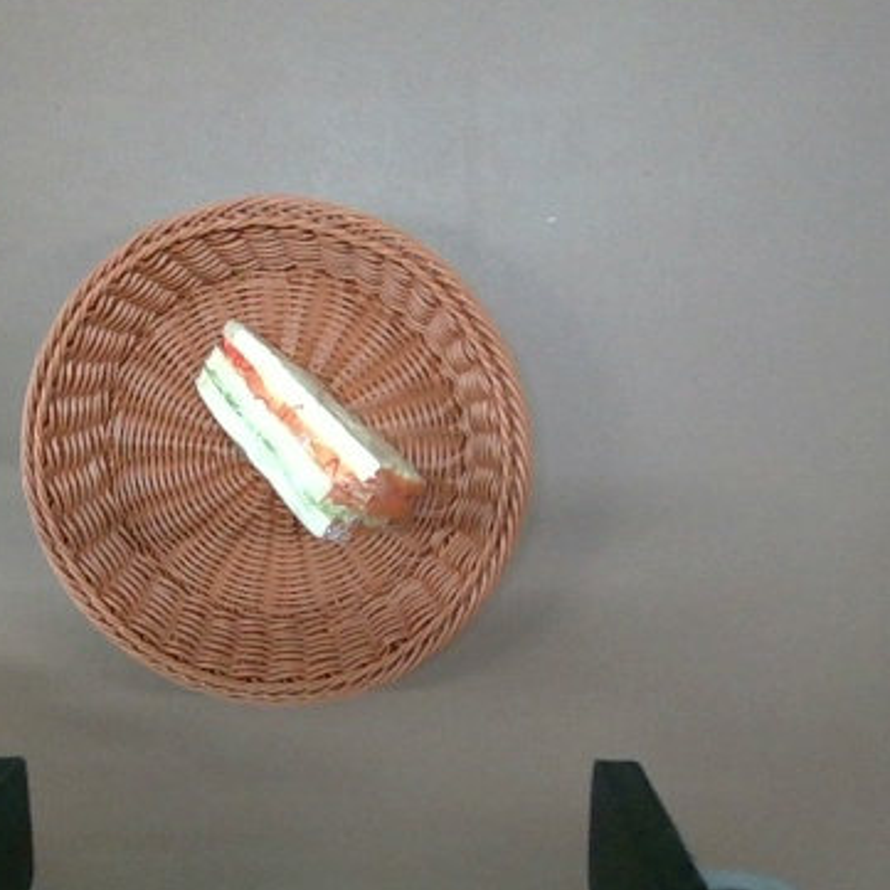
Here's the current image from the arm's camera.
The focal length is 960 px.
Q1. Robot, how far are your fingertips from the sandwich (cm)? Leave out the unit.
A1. 34.2

